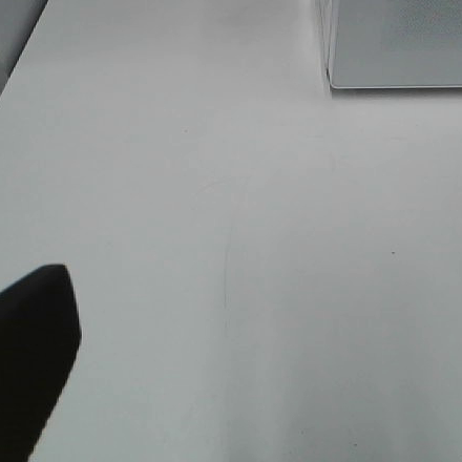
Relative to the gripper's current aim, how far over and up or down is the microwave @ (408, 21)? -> 12.0 cm to the right, 4.6 cm up
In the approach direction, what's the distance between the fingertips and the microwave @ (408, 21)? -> 38.1 cm
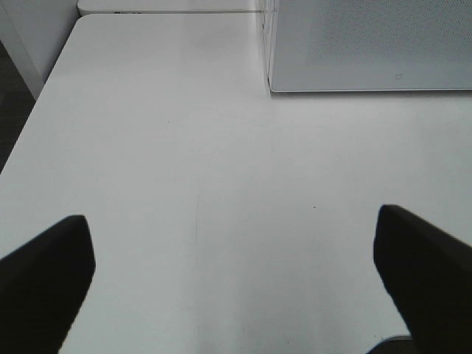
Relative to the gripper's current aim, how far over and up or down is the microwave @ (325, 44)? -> 12.2 cm to the right, 4.5 cm up
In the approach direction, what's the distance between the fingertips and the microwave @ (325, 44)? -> 38.9 cm
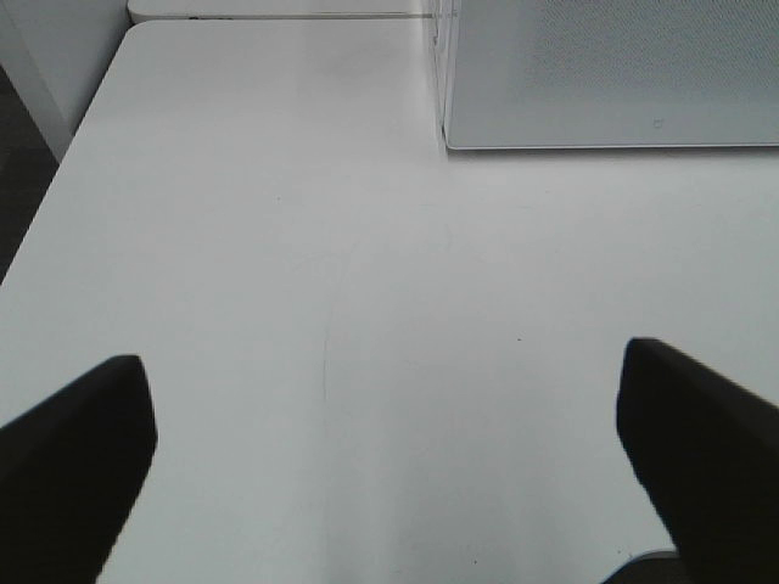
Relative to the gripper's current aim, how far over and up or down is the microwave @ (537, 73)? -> 12.1 cm to the right, 4.6 cm up
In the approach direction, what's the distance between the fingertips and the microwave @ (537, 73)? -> 38.2 cm
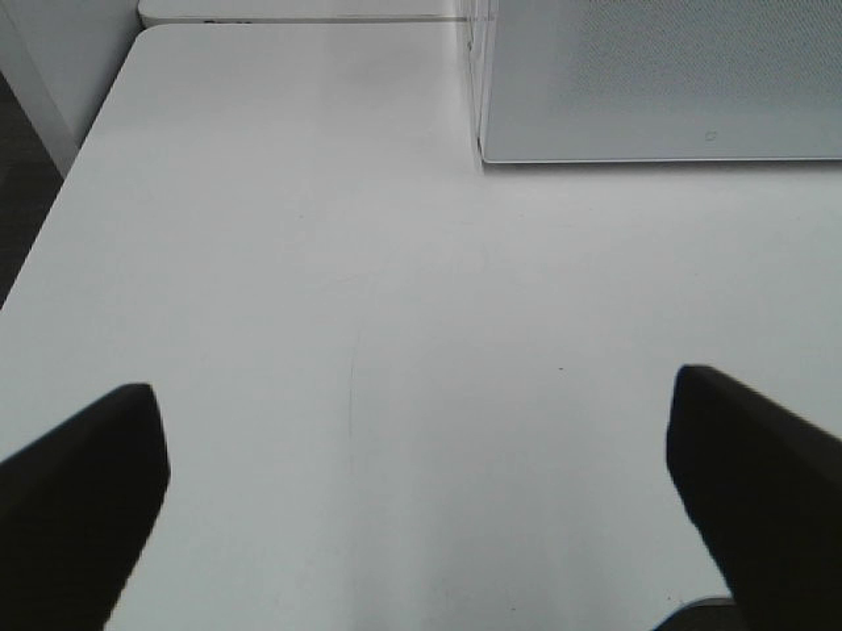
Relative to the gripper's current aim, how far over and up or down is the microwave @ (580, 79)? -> 12.0 cm to the right, 4.6 cm up
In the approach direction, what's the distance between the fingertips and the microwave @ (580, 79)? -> 38.1 cm
